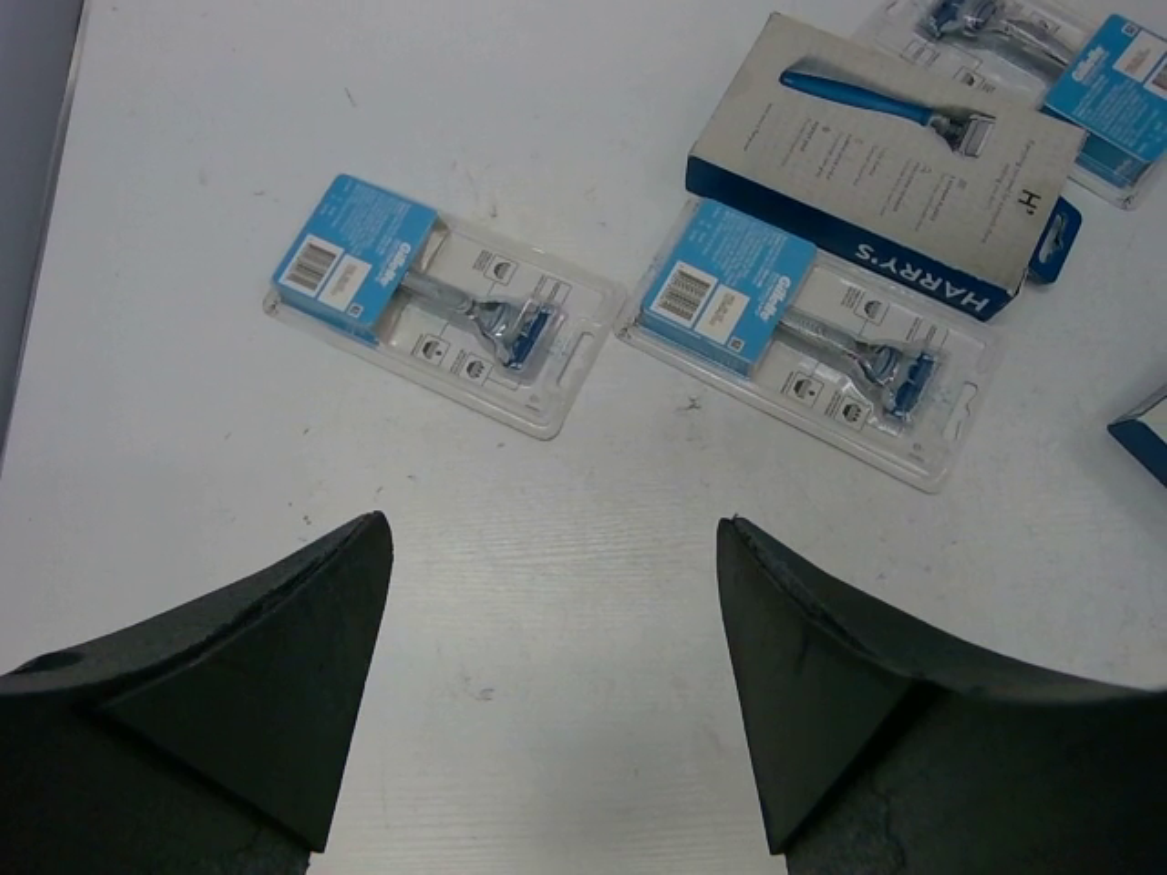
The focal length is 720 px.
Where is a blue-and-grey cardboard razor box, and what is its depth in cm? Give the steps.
Position in the image: (921, 177)
Edge pixels: (728, 90), (1073, 243)
Size in pixels = sqrt((1073 - 728)^2 + (243 - 90)^2) = 377 px
Physical size ≈ 21.0 cm
Depth = focal length * physical size / size in pixels = 720 * 21.0 / 377 = 40.1 cm
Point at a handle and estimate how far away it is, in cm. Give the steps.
Position in the image: (828, 90)
Edge pixels: (780, 77), (932, 116)
Size in pixels = sqrt((932 - 780)^2 + (116 - 77)^2) = 157 px
Physical size ≈ 8.6 cm
Depth = focal length * physical size / size in pixels = 720 * 8.6 / 157 = 39.4 cm
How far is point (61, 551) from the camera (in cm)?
39.1
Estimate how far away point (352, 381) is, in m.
0.41
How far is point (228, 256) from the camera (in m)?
0.43
